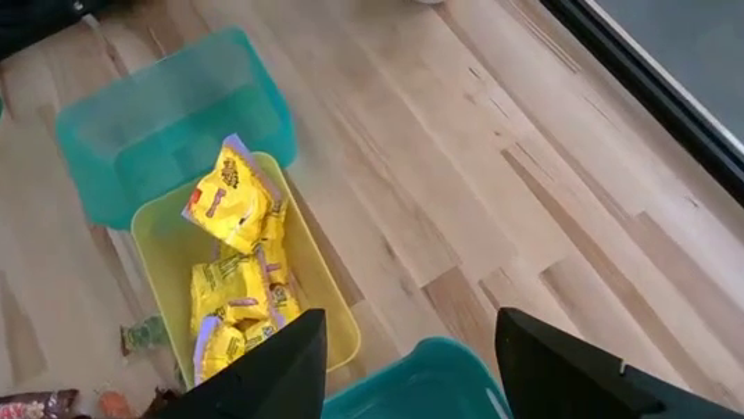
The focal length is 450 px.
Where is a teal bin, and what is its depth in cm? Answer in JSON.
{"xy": [142, 132], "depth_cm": 45.1}
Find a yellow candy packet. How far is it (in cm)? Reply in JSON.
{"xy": [229, 203], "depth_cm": 35.0}
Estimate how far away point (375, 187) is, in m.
0.422
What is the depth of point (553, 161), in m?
0.415
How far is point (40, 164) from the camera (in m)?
0.457
